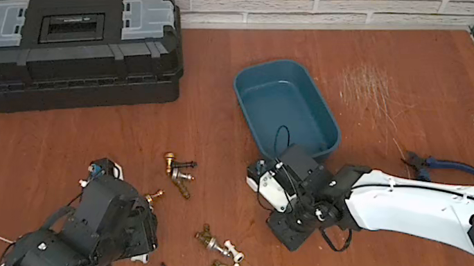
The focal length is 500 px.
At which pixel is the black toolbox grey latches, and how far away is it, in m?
(96, 45), 0.955 m
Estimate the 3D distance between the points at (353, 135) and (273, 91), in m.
0.19
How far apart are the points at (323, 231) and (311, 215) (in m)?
0.12
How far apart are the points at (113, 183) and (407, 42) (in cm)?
85.7
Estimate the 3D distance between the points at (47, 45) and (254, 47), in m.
0.47
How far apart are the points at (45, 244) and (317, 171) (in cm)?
38.1
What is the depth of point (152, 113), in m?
1.07
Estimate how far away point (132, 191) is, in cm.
65.7
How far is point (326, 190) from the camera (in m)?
0.68
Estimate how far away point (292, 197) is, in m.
0.74
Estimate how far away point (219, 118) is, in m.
1.06
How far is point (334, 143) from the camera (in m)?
0.95
